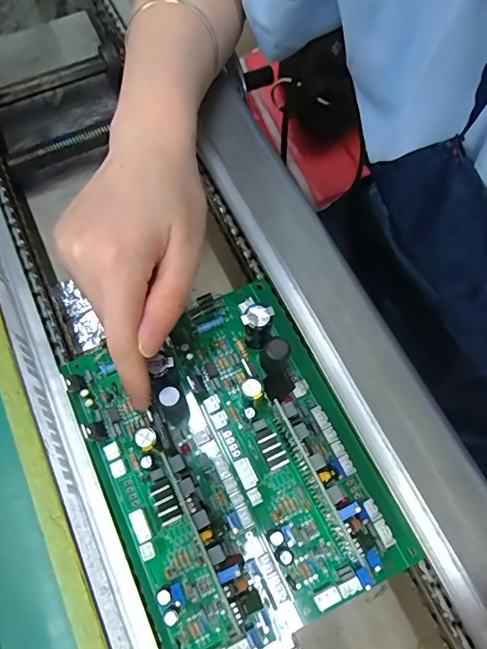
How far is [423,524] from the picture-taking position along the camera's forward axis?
228mm

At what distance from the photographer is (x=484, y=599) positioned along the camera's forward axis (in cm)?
21.3

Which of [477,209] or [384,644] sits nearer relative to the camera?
[477,209]

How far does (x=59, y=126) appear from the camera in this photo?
0.483m

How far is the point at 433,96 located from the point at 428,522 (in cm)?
21.4

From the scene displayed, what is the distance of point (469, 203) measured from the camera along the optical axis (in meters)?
0.248

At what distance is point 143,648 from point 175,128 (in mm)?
257

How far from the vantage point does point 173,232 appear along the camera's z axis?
0.222 metres

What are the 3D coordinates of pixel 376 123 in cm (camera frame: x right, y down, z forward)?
(8.8, -13.2, 32.0)

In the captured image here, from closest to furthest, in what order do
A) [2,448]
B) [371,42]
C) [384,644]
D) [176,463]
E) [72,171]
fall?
1. [176,463]
2. [2,448]
3. [371,42]
4. [384,644]
5. [72,171]

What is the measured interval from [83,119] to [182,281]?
354 mm

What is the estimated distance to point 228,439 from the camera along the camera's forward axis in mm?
251

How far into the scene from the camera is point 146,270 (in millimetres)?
215

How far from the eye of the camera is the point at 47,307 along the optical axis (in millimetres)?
289

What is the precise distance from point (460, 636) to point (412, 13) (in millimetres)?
310

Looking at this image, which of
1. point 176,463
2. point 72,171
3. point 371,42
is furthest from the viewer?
point 72,171

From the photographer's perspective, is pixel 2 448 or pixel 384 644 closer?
pixel 2 448

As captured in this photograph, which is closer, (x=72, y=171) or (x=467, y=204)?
(x=467, y=204)

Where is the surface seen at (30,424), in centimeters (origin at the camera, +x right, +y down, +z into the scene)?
(-11.1, 5.2, 23.5)

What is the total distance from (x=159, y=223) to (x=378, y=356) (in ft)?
0.456

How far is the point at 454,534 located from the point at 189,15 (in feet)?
1.047

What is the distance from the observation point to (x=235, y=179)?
1.028 feet

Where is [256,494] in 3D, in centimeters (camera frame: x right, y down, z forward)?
(0.6, 8.9, 23.7)
